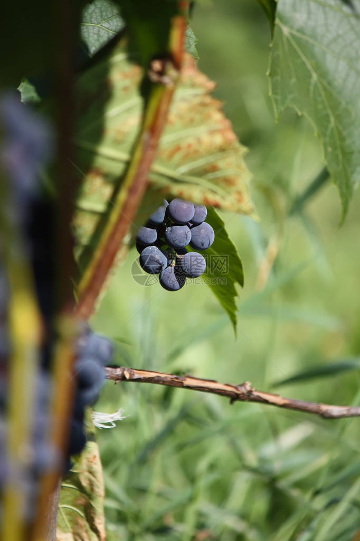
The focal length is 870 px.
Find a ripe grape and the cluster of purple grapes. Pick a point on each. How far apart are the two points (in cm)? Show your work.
Ripe grape: at (96, 348), depth ≈ 42.1 cm
Cluster of purple grapes: at (174, 243), depth ≈ 51.8 cm
Gap across the image ≈ 6.5 cm
Depth gap = 51.8 - 42.1 = 9.7 cm
Total distance = √(gap across the image² + depth gap²) = √(6.5² + 9.7²) = 11.7 cm
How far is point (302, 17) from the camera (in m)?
0.548
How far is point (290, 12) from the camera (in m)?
0.546
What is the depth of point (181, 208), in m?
0.506
